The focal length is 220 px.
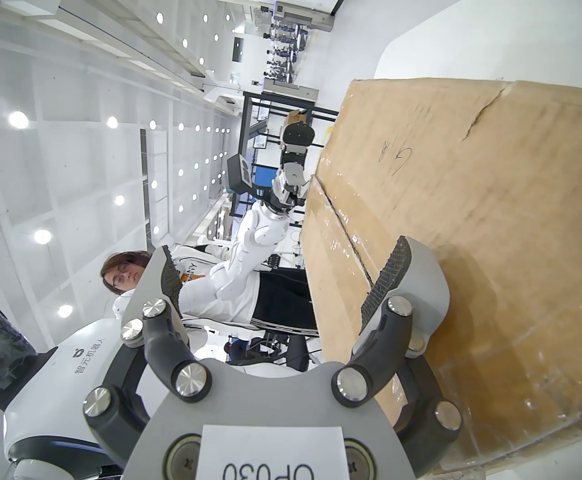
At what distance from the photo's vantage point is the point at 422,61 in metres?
0.351

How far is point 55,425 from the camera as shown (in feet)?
1.015

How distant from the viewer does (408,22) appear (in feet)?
4.613

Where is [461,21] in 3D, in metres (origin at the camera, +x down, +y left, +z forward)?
(-0.304, -0.266, 0.265)

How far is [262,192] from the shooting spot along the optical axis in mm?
437

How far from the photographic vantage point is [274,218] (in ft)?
1.536

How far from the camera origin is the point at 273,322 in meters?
0.995

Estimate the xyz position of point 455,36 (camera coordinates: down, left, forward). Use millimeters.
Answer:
(-289, -263, 278)

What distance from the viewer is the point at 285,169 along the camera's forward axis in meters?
0.387

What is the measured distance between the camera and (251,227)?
51.5 cm

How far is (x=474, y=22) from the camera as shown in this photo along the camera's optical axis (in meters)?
0.243

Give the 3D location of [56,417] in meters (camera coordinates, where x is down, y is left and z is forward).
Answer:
(0.297, 0.356, 0.318)
